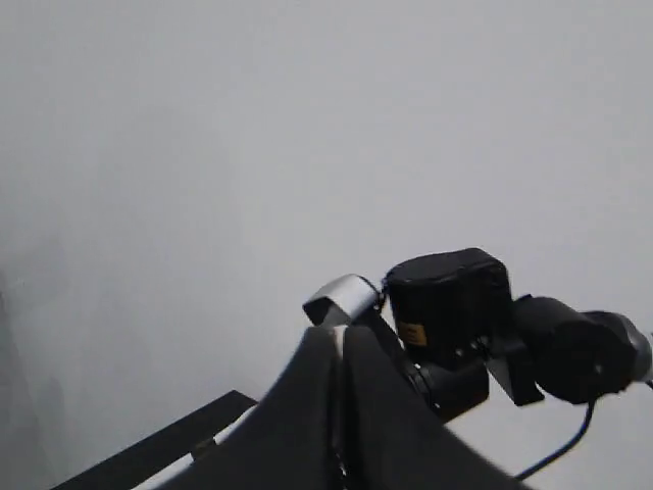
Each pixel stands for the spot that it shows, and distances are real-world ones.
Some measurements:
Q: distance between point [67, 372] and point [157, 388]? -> around 286 mm
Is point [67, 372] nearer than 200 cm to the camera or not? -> yes
